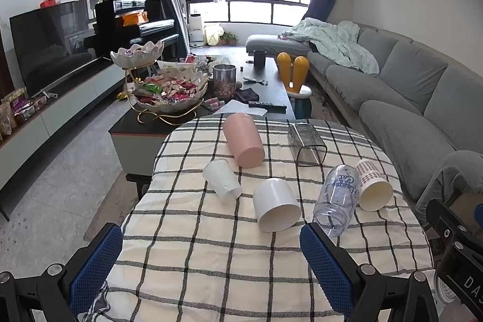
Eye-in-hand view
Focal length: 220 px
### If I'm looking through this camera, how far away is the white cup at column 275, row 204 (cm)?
28.4 cm.

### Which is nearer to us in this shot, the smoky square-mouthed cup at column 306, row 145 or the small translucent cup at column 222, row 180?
The small translucent cup.

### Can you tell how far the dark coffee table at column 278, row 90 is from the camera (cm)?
99.6 cm.

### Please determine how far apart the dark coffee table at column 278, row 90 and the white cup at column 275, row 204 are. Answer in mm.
864 mm.

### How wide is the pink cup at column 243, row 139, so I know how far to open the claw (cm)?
6.7 cm.

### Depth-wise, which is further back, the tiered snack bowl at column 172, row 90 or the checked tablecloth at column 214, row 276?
The tiered snack bowl.

